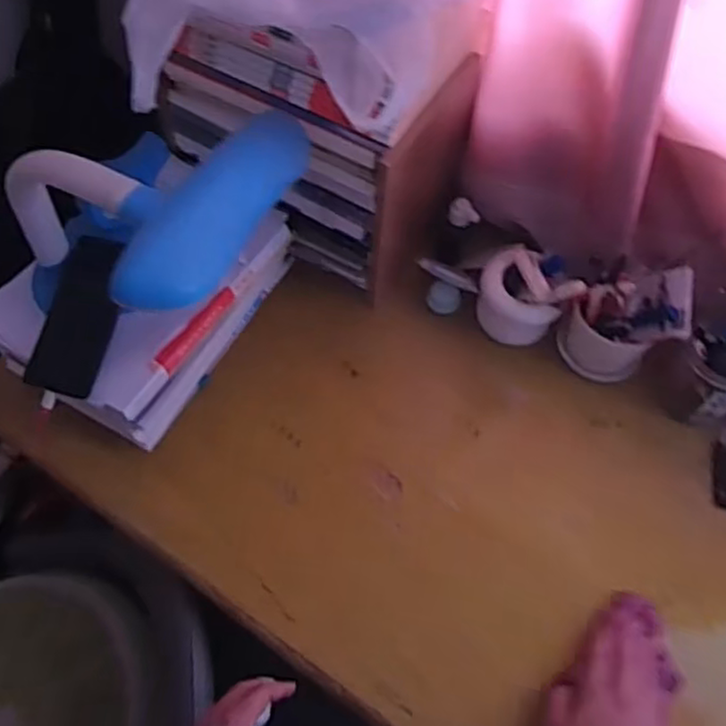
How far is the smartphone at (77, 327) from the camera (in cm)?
73.2
